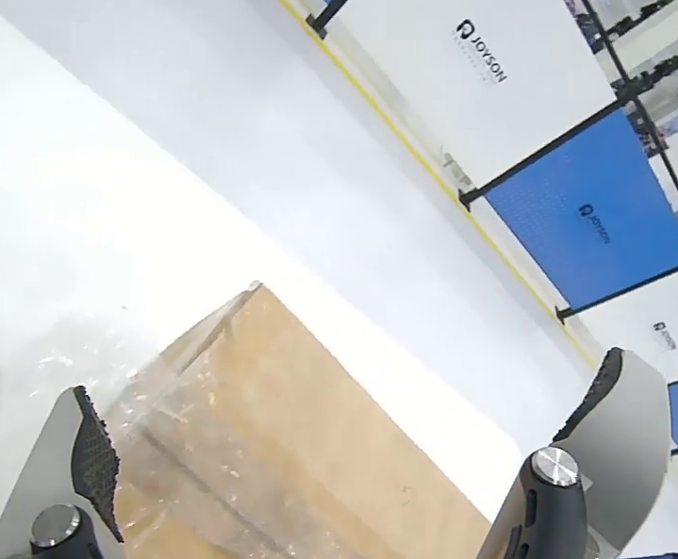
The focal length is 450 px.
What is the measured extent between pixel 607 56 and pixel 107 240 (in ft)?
10.49

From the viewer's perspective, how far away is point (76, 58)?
4.670ft

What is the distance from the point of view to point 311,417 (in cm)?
26.0

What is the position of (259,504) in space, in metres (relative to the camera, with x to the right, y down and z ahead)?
(-0.043, 0.112, 0.216)

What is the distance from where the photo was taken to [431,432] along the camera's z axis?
613 mm

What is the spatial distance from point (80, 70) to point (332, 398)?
1.51 metres

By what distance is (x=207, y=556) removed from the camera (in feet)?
0.65

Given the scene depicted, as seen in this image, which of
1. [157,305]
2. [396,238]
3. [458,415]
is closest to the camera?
[157,305]

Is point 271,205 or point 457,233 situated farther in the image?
point 457,233

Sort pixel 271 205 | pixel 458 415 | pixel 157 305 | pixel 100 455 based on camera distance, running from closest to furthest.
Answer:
pixel 100 455 < pixel 157 305 < pixel 458 415 < pixel 271 205

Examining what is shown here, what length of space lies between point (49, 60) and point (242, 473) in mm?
440

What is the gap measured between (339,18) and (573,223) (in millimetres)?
1961

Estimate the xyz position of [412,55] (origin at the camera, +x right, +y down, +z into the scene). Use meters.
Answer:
(0.379, -1.238, 2.768)

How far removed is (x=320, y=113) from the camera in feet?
7.55

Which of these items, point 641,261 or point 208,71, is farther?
point 641,261

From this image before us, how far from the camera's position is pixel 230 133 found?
5.709 ft

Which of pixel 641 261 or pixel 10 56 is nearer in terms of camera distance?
pixel 10 56

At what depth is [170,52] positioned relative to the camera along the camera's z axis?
172.4 cm

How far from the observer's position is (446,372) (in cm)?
205.2

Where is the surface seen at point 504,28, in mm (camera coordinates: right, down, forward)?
(854, -1326, 2611)

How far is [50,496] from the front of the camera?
0.09 metres

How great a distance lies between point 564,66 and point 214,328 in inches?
118.44

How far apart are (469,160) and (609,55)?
3.224 ft
